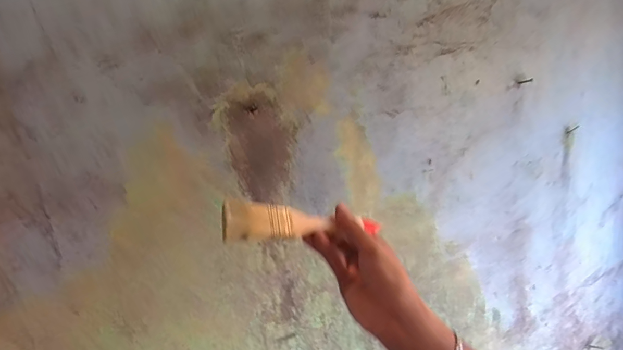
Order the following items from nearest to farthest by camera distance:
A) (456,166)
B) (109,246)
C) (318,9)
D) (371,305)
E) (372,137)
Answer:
1. (371,305)
2. (109,246)
3. (318,9)
4. (372,137)
5. (456,166)

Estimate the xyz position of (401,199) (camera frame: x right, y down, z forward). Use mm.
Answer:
(167, 45, 705)

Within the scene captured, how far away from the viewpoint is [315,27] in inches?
22.57

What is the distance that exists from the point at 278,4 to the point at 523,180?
0.624 m

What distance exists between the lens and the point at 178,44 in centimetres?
50.1

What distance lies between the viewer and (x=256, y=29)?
1.769 ft

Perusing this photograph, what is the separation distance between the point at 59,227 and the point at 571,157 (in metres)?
1.022

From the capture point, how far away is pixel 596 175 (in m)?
0.952

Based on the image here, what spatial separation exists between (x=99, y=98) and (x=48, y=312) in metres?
0.278

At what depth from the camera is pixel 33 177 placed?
17.82 inches

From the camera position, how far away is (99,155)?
48.1 centimetres

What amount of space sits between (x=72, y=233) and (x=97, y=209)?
0.040m

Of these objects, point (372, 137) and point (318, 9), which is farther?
point (372, 137)

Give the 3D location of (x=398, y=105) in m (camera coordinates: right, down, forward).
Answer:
(0.154, -0.123, 0.667)

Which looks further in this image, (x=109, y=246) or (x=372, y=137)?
(x=372, y=137)

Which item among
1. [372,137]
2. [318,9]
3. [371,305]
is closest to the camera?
[371,305]

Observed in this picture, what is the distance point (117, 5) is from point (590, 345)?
4.272 feet

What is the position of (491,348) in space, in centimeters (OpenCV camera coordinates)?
(41.9, 40.4, 88.0)

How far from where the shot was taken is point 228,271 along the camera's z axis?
580 mm

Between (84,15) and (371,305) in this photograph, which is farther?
(84,15)

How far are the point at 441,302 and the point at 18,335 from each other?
720 millimetres

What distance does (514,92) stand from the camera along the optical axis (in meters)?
0.725

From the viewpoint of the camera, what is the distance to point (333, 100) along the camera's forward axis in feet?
1.990
